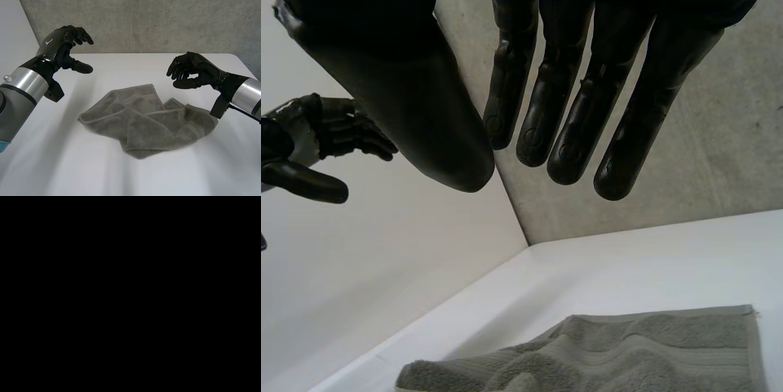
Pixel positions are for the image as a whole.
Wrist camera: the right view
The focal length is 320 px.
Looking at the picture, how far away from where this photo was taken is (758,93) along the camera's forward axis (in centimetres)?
52.3

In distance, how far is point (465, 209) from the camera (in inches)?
35.84

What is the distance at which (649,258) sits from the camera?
573 millimetres

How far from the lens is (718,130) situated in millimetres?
578

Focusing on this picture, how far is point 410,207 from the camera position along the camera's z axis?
806 mm

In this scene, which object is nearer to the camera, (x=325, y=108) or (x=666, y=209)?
(x=325, y=108)

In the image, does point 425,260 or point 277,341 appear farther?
point 425,260

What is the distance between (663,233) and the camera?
66.3cm

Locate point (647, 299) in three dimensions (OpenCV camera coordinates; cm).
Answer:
(18.0, 15.0, 44.8)

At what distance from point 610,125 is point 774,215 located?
1.142 ft

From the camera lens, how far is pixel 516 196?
1020 millimetres

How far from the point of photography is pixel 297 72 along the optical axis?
0.681m

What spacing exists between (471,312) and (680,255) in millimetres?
409

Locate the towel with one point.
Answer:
[628,352]

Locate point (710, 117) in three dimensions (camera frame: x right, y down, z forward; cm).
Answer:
(34.8, -13.9, 58.2)

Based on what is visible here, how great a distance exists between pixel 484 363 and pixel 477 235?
0.557 m

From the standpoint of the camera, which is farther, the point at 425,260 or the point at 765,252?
the point at 425,260

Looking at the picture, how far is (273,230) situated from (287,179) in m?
0.415
